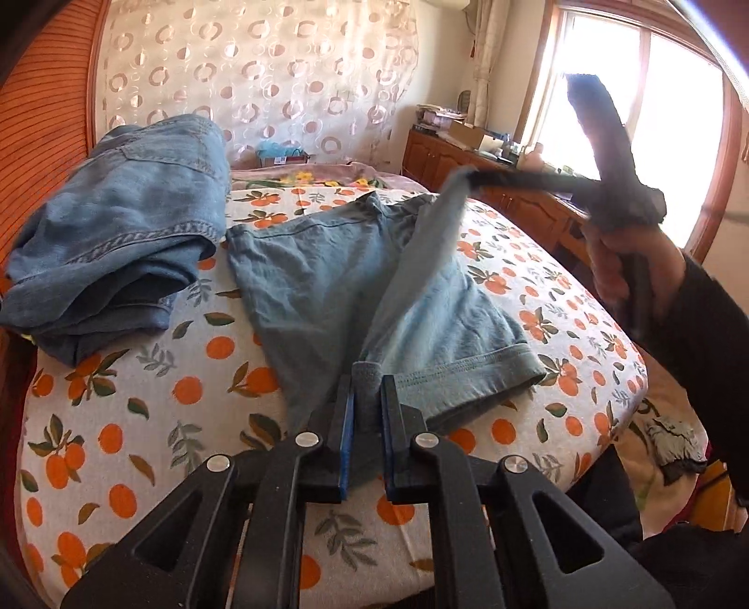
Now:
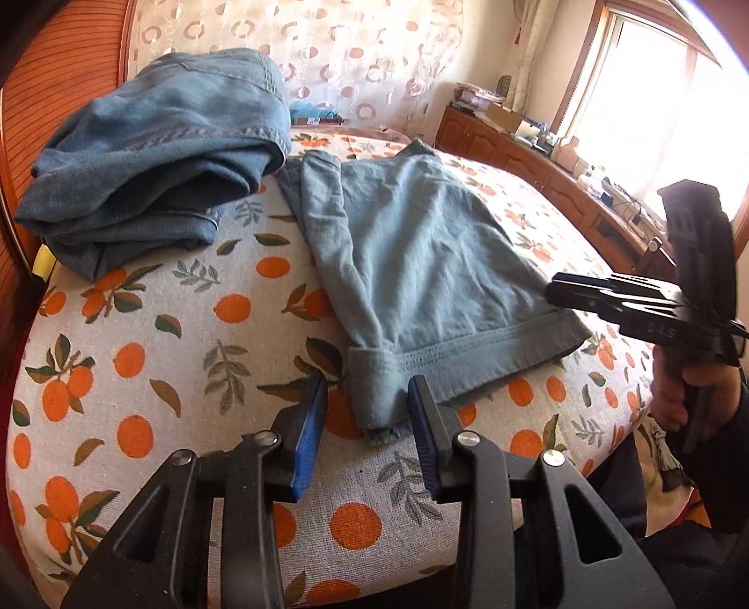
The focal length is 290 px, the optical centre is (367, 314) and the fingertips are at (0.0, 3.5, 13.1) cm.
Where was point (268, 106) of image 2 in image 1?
[197, 192]
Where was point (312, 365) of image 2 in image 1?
[255, 438]
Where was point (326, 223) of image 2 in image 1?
[265, 298]
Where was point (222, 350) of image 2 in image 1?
[181, 429]
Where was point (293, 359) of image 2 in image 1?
[238, 434]
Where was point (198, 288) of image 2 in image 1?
[159, 373]
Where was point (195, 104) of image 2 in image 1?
[133, 201]
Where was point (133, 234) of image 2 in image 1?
[99, 327]
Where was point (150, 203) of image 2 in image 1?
[108, 302]
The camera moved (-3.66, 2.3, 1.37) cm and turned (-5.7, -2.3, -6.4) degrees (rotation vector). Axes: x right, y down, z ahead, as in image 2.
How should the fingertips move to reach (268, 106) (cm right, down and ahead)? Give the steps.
Match in image 1: (197, 192)
Lens distortion: too large to triangulate
Depth by eye ≈ 14.9 cm
Right of the camera ≈ -6.7 cm
Down from the camera ≈ -14.0 cm
From the fingertips = (right, down, depth) − fingertips = (-6.7, -14.0, 14.9) − (0.0, 3.5, 13.1) = (-6.7, -17.5, 1.8) cm
Between the fingers? no
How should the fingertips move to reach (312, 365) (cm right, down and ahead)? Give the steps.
Match in image 1: (255, 438)
Lens distortion: too large to triangulate
Depth by eye ≈ 13.6 cm
Right of the camera = (x − centre x) × depth ÷ focal length = (312 − 367) × 13.6 ÷ 290 = -2.6 cm
Down from the camera = (y − centre y) × depth ÷ focal length = (365 − 314) × 13.6 ÷ 290 = 2.4 cm
From the fingertips = (right, down, depth) − fingertips = (-2.6, 2.4, 13.6) − (0.0, 3.5, 13.1) = (-2.6, -1.1, 0.5) cm
Between the fingers? maybe
